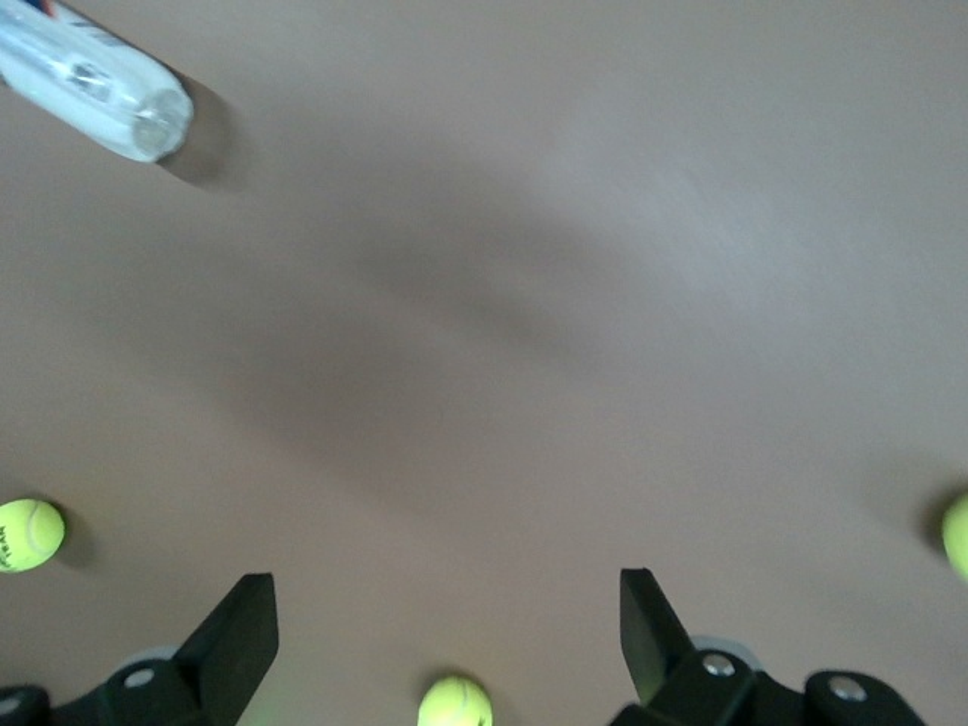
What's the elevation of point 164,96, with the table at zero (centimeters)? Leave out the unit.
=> 3.0
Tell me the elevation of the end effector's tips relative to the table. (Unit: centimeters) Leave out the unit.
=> 31.2
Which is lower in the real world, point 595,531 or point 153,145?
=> point 595,531
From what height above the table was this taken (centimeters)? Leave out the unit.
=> 45.1
